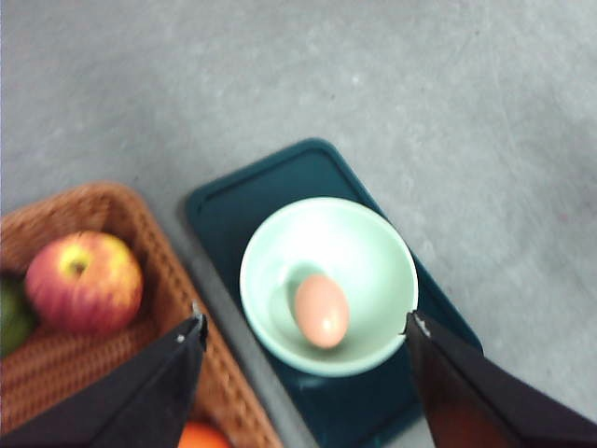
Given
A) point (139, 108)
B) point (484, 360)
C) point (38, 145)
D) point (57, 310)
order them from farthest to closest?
point (139, 108) → point (38, 145) → point (57, 310) → point (484, 360)

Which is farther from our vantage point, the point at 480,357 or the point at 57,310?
the point at 57,310

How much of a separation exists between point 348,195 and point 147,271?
201 millimetres

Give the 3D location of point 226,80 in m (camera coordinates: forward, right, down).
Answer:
(0.463, -0.092, -0.155)

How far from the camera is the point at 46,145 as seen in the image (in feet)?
1.317

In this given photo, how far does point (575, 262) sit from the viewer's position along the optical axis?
42.8 centimetres

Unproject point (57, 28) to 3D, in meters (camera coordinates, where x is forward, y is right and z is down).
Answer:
(0.463, -0.276, -0.213)

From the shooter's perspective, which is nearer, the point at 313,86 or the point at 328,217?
the point at 328,217

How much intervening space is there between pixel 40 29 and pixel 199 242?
1.009 ft

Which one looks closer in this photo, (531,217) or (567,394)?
(567,394)

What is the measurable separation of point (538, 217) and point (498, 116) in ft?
0.427

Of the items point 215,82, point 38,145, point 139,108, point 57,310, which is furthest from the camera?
point 215,82

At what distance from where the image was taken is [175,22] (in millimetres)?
489

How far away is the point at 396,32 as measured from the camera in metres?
0.530

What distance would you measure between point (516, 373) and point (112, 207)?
0.365 meters

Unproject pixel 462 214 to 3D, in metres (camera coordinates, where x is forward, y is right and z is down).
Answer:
(0.434, 0.155, -0.009)

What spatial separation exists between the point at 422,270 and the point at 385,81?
229 mm

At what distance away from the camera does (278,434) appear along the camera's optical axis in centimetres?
32.7

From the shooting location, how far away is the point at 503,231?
433 millimetres

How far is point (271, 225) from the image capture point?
335 millimetres

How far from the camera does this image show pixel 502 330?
1.274 ft

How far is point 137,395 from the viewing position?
0.084 m

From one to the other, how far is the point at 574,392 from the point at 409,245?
189mm
